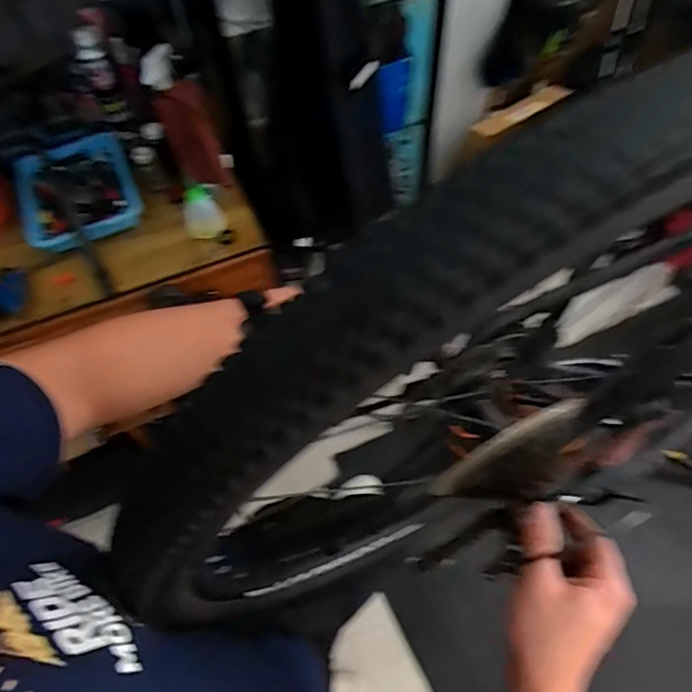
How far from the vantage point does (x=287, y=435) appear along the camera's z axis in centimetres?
17.4

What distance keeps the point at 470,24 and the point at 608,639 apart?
1.801 meters

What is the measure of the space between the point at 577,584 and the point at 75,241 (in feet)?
3.439

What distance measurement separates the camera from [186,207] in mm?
1002

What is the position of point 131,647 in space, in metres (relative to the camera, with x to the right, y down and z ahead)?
(-0.106, 0.149, 0.228)

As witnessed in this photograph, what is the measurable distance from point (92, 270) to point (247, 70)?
51.5 centimetres

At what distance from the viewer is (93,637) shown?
0.218 metres

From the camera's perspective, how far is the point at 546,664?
0.312 meters

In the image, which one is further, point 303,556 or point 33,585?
point 303,556

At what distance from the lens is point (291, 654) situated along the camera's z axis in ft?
1.506

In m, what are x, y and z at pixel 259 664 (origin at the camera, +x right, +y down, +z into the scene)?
(-0.070, 0.260, 0.379)

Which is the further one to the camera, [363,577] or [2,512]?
[363,577]

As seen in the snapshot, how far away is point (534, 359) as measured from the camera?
48.2 cm

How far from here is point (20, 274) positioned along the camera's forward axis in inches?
38.10

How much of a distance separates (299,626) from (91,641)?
0.362 m

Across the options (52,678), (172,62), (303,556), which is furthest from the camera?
(172,62)

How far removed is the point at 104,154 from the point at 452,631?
148.3cm

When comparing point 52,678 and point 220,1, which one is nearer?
point 52,678

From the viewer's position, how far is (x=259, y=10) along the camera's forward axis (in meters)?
1.015

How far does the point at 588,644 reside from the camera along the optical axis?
0.327 meters

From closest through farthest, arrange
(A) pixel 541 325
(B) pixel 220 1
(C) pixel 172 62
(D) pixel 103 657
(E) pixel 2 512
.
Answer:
(D) pixel 103 657 < (E) pixel 2 512 < (A) pixel 541 325 < (B) pixel 220 1 < (C) pixel 172 62

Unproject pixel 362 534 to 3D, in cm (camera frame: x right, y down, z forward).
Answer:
(2.2, 25.0, 62.8)

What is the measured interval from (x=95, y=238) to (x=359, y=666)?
1205 mm
